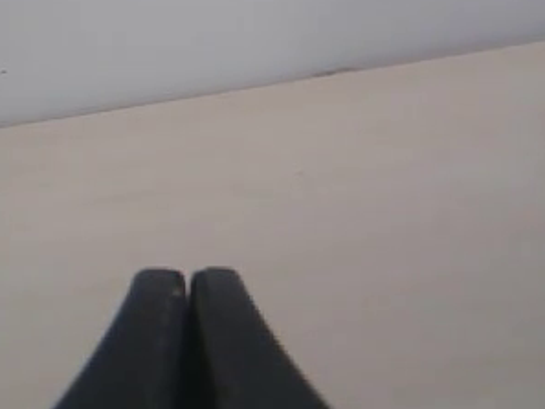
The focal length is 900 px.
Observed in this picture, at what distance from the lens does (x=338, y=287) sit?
499 mm

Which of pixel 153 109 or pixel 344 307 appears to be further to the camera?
pixel 153 109

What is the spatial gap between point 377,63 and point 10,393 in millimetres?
428

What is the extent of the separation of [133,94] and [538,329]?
39.2cm

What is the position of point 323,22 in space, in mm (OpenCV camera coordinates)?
(42, -146, 727)

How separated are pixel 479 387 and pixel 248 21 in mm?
378

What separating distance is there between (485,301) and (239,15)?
1.079ft

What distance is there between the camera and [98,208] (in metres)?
0.591

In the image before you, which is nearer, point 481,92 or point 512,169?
point 512,169

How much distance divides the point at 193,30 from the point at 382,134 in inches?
7.06

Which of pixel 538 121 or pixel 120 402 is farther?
pixel 538 121

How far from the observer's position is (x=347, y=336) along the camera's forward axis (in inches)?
18.37

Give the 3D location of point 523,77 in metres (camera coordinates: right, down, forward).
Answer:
(0.189, -0.097, 0.702)

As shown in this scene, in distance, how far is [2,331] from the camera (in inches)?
19.32

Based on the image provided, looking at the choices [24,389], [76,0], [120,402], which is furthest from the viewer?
[76,0]

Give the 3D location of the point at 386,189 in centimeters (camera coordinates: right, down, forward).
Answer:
(7.1, -1.0, 58.0)

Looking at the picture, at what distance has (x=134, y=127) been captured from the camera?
691 millimetres

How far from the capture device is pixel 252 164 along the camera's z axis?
0.622 metres

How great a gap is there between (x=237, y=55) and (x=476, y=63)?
190 mm

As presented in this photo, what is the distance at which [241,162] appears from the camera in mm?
626

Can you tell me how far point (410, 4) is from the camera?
28.73 inches

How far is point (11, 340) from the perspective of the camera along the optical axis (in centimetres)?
48.4

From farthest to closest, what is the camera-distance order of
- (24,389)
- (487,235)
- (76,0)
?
(76,0) > (487,235) > (24,389)
